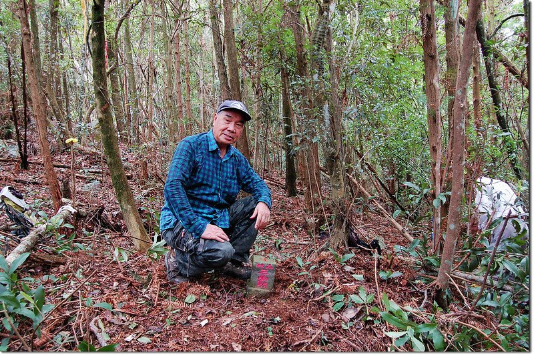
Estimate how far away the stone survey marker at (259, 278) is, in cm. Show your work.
Edge pixels: (264, 256), (256, 296)
Physical size parallel to the image plane ≈ 32.8 cm
Size in pixels = sqrt((264 - 256)^2 + (296 - 256)^2) = 41 px
Focal length ≈ 330 px
Distance from the camera = focal length * physical size / size in pixels = 330 * 32.8 / 41 = 264.0 cm
